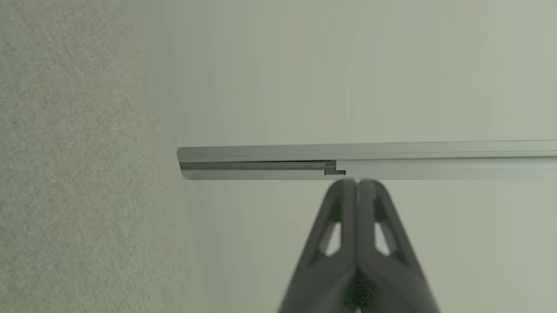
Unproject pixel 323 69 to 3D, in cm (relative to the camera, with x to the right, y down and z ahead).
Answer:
(6.5, -12.4, 67.3)

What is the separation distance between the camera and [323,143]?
0.720 m

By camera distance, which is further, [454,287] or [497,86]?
[454,287]

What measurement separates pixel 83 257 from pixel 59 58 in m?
0.108

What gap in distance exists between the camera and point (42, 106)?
0.839 feet

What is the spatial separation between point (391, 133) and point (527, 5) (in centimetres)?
25.8

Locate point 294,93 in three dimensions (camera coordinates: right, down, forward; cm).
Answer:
(2.5, -9.2, 69.6)

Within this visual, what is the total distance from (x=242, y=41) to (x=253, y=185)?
9.07 inches

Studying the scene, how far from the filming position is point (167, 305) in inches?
15.14

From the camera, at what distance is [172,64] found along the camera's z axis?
706mm

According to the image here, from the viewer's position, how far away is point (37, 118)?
25.1 cm

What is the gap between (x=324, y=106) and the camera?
2.283ft

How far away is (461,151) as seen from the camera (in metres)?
0.688

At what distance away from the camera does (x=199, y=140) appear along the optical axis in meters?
0.752

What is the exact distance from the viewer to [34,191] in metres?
0.246

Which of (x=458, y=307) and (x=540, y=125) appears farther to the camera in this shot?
(x=458, y=307)

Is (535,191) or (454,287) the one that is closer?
(535,191)

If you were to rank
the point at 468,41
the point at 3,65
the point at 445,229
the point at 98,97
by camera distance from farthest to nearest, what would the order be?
the point at 445,229 → the point at 468,41 → the point at 98,97 → the point at 3,65

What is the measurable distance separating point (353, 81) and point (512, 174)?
0.283 m

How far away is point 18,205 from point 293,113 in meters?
0.501

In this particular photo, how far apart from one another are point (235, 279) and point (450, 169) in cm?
42.8

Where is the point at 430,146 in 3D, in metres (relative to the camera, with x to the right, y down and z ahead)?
(0.229, -0.015, 0.690)

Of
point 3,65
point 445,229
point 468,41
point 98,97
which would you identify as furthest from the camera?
point 445,229
